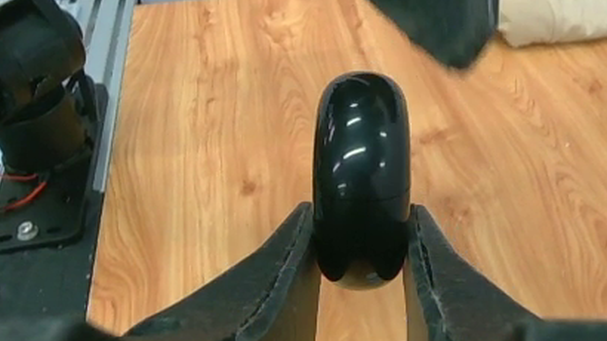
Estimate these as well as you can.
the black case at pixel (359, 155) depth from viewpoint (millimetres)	113
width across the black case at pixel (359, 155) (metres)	0.02
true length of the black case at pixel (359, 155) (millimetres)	42
